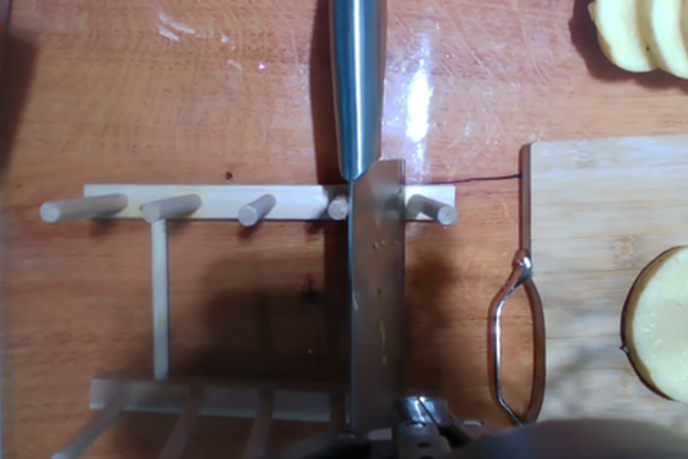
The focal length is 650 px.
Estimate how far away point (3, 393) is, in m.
0.410
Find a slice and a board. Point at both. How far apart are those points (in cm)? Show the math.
Slice: pixel (682, 312), depth ~ 35.7 cm
Board: pixel (627, 196), depth ~ 36.3 cm
Gap across the image ~ 6.9 cm
Depth gap = 36.3 - 35.7 = 0.6 cm
Total distance = sqrt(gap across the image**2 + depth gap**2) = sqrt(6.9**2 + 0.6**2) = 6.9 cm
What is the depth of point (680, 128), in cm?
37.4
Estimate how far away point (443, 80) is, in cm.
37.7
